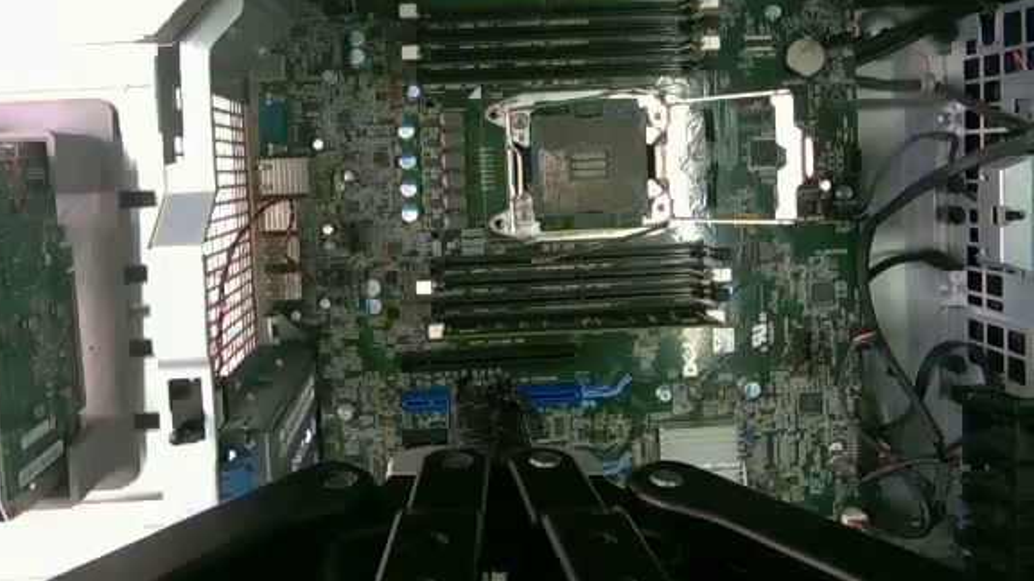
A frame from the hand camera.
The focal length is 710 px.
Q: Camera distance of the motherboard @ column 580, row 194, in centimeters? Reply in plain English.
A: The distance between the lens and the motherboard @ column 580, row 194 is 35.8cm.
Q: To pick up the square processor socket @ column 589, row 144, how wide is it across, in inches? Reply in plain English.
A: The width across the square processor socket @ column 589, row 144 works out to 2.3in.
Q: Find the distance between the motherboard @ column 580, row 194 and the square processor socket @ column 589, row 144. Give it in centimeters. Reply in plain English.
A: The vector from the motherboard @ column 580, row 194 to the square processor socket @ column 589, row 144 has a length of 2.6cm.
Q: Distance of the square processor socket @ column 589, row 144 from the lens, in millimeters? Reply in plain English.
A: Along the camera's viewing axis, the square processor socket @ column 589, row 144 is 358mm out.
